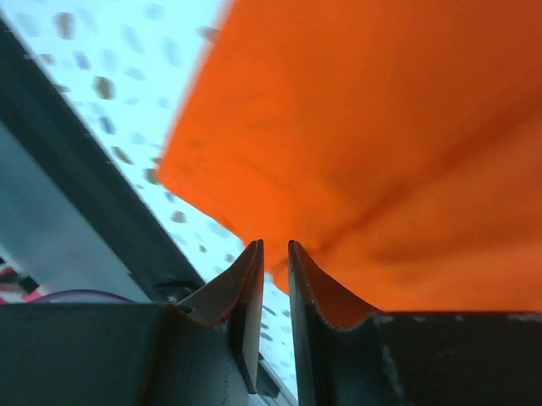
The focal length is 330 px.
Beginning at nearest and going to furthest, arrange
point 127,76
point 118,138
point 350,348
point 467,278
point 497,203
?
point 350,348, point 497,203, point 467,278, point 127,76, point 118,138

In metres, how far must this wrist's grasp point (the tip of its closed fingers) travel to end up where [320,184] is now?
0.055

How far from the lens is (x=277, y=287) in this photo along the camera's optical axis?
272 mm

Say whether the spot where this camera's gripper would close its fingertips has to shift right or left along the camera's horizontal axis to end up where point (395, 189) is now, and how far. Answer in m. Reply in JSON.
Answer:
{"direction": "right", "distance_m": 0.061}

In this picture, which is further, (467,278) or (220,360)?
(467,278)

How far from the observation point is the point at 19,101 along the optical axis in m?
0.276

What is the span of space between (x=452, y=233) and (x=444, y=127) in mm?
59

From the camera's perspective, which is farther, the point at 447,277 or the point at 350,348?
the point at 447,277

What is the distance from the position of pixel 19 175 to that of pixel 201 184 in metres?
0.276

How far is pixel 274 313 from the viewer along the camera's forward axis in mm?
304

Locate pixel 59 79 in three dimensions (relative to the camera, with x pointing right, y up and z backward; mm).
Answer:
(-159, 94, -239)

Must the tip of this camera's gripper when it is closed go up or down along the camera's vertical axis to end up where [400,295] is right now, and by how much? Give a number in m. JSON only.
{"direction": "down", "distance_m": 0.038}

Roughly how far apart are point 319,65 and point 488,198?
96 millimetres

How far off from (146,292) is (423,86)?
387mm

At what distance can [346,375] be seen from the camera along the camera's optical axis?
0.043 meters

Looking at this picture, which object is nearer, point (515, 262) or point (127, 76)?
point (515, 262)

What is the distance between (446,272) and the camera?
0.185m

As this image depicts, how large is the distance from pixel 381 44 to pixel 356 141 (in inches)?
1.77

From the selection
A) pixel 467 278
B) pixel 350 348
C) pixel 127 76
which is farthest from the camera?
pixel 127 76

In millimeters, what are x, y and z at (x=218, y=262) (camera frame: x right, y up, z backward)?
(-53, -48, -296)

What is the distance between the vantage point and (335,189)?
0.184m

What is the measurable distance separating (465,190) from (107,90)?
0.225 metres

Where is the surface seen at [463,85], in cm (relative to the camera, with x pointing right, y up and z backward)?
(7.1, 4.7, -12.5)

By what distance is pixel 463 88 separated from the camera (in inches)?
4.95

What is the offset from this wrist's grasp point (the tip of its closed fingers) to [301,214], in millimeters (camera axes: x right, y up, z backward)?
(17, 14, -60)

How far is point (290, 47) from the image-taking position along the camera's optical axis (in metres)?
0.145

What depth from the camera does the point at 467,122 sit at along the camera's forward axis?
0.133 metres
